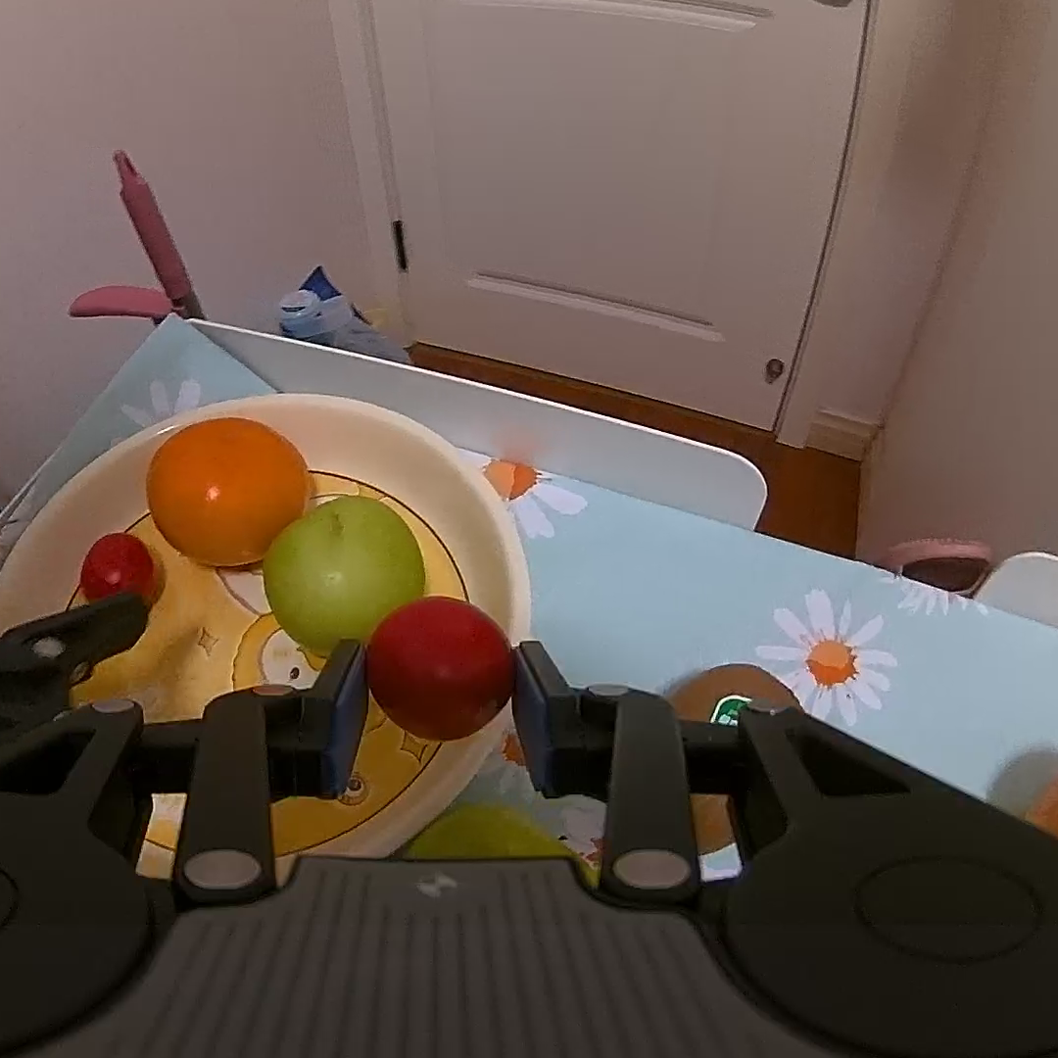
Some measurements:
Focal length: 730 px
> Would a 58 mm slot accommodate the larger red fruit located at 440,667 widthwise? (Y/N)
Y
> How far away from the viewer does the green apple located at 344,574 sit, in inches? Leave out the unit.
8.6
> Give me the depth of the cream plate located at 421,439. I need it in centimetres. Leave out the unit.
27.2
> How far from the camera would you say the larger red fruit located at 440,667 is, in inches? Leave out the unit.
5.1
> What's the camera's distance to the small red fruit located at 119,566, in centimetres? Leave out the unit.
25.3
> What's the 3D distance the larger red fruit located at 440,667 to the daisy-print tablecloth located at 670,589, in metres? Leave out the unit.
0.154
